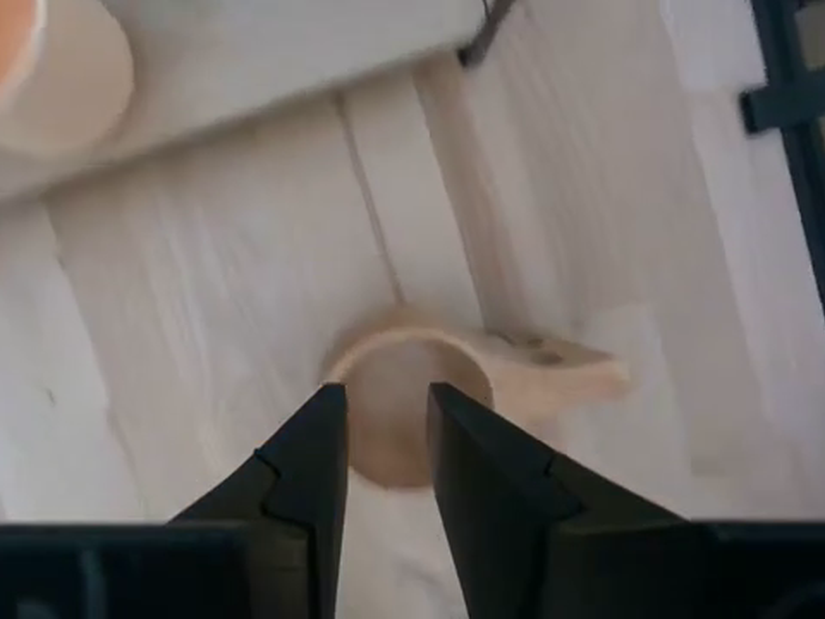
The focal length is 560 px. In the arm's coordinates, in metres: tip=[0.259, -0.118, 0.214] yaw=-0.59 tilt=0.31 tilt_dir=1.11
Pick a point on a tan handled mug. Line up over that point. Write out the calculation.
Tan handled mug: at (403, 404)
Where the gripper would land: (375, 342)
Error right in the image: about 0.017 m
Error up in the image: about -0.043 m
Image right, in the arm's axes = (cos(yaw), sin(yaw)) = (cos(-0.59), sin(-0.59)) = (0.831, -0.556)
Image up, in the arm's axes = (-sin(yaw), cos(yaw)) = (0.556, 0.831)
Move = error right * image right + error up * image up = 0.017 * (0.831, -0.556) + (-0.043) * (0.556, 0.831) = (-0.010, -0.045) m
Target = tip + move = (0.259, -0.118) + (-0.010, -0.045) = (0.249, -0.163) m
Length of the move = sqrt((-0.010)^2 + (-0.045)^2) = 0.046 m
Lined up to begin with (within 0.02 m)? 0.046 >= 0.02, so no
